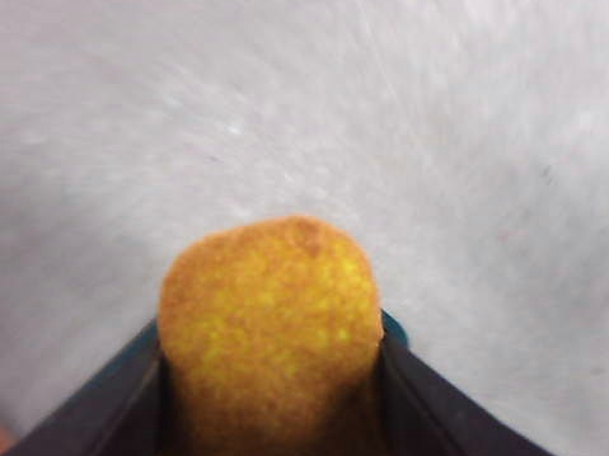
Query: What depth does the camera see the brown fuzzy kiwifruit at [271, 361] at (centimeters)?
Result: 10.3 centimeters
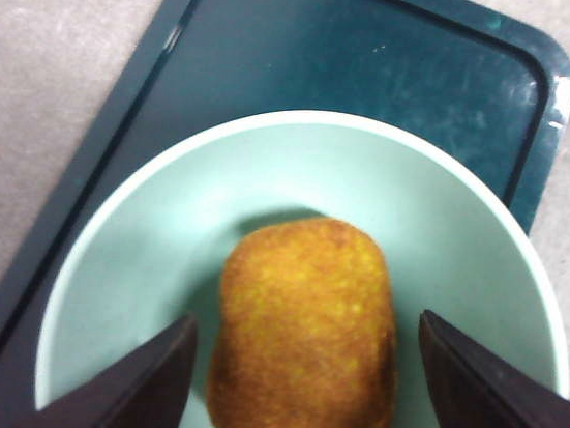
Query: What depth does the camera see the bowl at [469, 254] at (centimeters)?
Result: 12.6 centimeters
